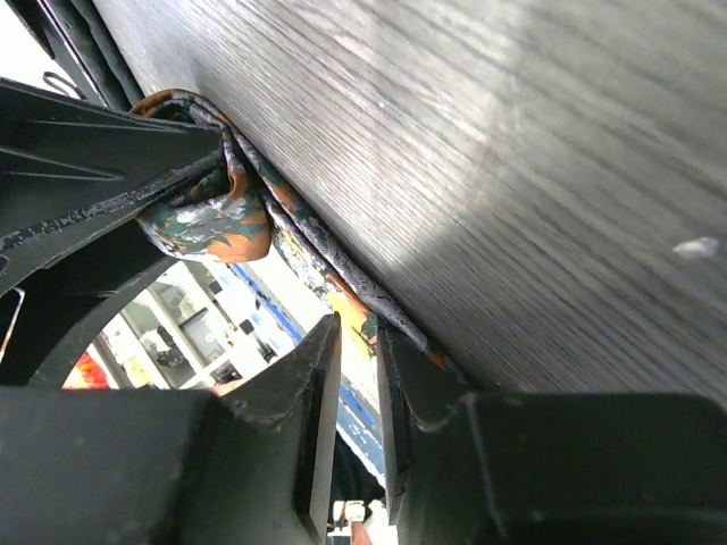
Q1. From the surface at column 581, row 350, how far is the surface at column 367, row 214?
A1. Approximately 5.9 centimeters

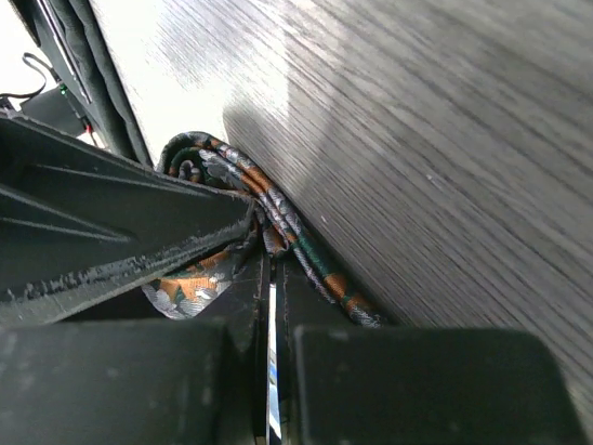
Q2. From the surface at column 247, row 232, how far is the surface at column 86, row 313?
A2. Approximately 6.2 centimeters

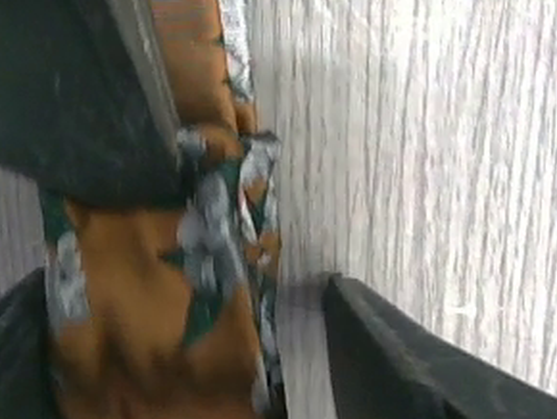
Q3. From the surface at column 392, row 387, how far is the surface at column 79, row 202?
A3. Approximately 5.3 centimeters

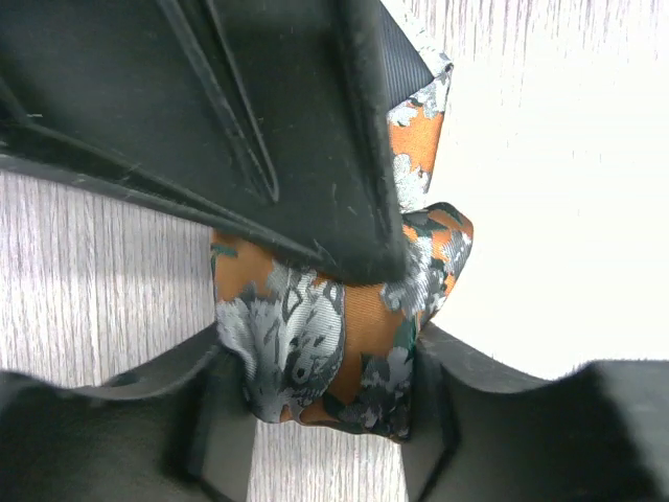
Q4. From the surface at column 625, row 258, how far is the surface at column 427, row 465?
A4. Approximately 12.7 centimeters

